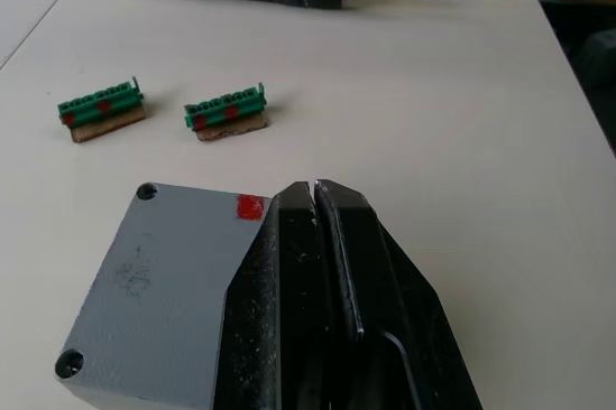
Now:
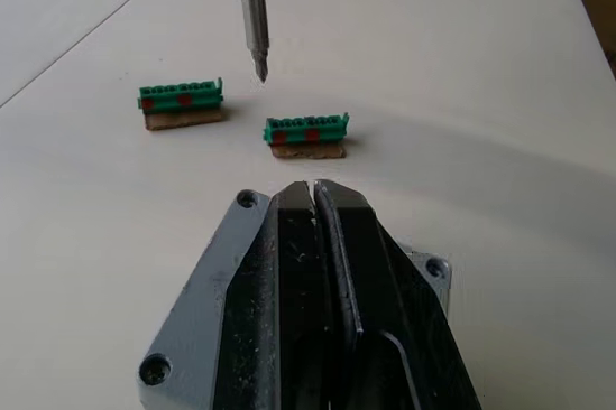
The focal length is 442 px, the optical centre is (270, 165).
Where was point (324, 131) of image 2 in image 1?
[243, 105]
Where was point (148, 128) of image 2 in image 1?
[75, 141]
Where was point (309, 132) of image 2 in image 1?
[227, 110]
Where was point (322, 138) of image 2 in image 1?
[242, 112]
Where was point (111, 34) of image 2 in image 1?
[29, 56]
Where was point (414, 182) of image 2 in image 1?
[338, 135]
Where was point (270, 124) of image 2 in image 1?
[189, 111]
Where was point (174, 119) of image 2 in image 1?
[99, 126]
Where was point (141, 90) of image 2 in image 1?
[60, 106]
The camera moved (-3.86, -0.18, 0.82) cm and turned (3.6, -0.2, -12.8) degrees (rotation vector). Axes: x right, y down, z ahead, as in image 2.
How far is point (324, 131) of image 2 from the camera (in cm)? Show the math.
Same point in image 1: (243, 105)
Lens distortion: small
With the camera's turn undone = (243, 105) rotated by (-3.6, 0.2, 12.8) degrees = (256, 129)
Shift in x = 256 − 324 = -68 px
Pixels from centre = 256 − 270 = -14 px
Depth = (focal length × move right − pixels from centre × move ahead) ÷ shift = (442 × (-3.86) − (-14) × 0.82) ÷ (-68) = (-1706.12 − (-11.48)) ÷ (-68) = -1694.64 ÷ (-68) = 24.9 cm
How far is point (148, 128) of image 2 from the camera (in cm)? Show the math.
Same point in image 1: (75, 141)
Lens distortion: small
With the camera's turn undone = (75, 141) rotated by (-3.6, 0.2, 12.8) degrees = (85, 126)
Shift in x = 85 − 148 = -63 px
Pixels from centre = 85 − 270 = -185 px
Depth = (focal length × move right − pixels from centre × move ahead) ÷ shift = (442 × (-3.86) − (-185) × 0.82) ÷ (-63) = (-1706.12 − (-151.7)) ÷ (-63) = -1554.42 ÷ (-63) = 24.7 cm
